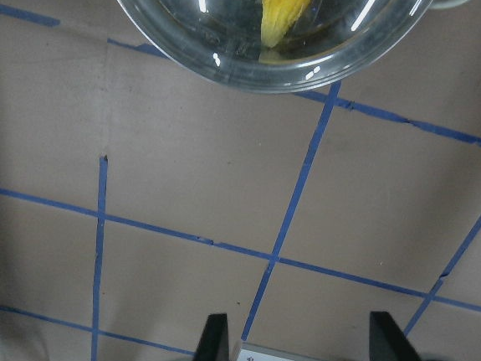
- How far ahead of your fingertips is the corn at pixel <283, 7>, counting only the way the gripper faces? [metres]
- 0.181 metres
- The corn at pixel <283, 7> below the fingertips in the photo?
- no
